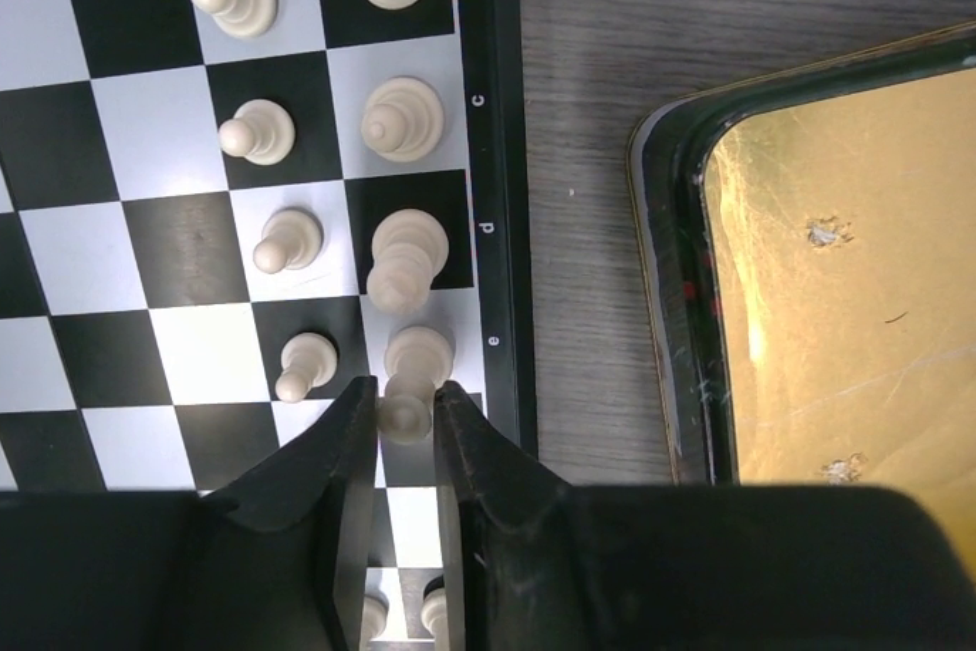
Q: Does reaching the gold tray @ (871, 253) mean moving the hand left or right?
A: right
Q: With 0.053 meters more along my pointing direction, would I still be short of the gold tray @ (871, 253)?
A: No
